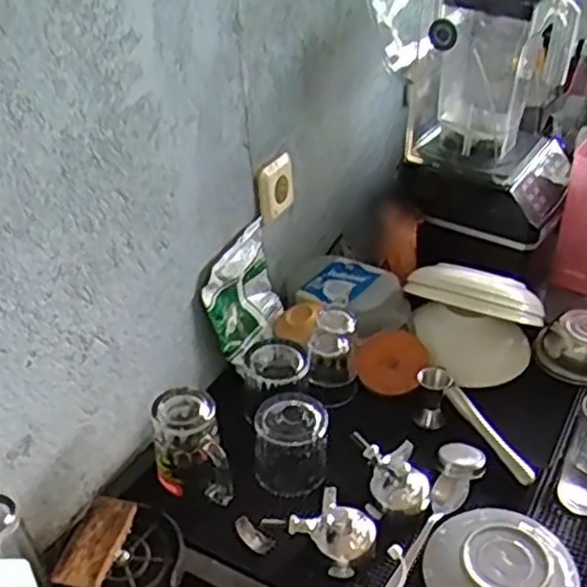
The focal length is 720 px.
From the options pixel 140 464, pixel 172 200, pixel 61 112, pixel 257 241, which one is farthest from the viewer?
pixel 257 241

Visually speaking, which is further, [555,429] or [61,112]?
[555,429]

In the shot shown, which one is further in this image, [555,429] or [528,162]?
[528,162]

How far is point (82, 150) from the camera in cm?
68.5

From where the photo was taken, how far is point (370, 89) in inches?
47.66

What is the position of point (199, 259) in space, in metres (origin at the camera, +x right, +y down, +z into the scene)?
(-0.115, -0.041, 0.906)

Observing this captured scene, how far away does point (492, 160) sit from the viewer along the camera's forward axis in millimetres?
1132

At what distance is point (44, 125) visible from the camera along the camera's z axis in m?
0.639

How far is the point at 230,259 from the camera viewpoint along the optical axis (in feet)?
3.142

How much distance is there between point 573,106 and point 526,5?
0.446 m

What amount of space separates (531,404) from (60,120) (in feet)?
2.337

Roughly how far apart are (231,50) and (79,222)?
0.281 metres

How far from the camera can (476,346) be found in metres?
1.048

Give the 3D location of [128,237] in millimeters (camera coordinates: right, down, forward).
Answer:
(-171, -57, 777)

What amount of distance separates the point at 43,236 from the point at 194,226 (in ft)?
0.765

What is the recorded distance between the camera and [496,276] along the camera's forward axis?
1008 millimetres

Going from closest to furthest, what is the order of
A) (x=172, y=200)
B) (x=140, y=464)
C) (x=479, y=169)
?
(x=172, y=200)
(x=140, y=464)
(x=479, y=169)

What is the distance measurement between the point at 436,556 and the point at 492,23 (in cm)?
75.5

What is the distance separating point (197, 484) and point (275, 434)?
112 mm

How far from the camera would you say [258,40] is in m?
0.890

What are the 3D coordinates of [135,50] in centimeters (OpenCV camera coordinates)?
(-14.7, -22.5, 71.0)

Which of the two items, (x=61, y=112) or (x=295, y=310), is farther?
(x=295, y=310)

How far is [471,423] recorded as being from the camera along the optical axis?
0.925m
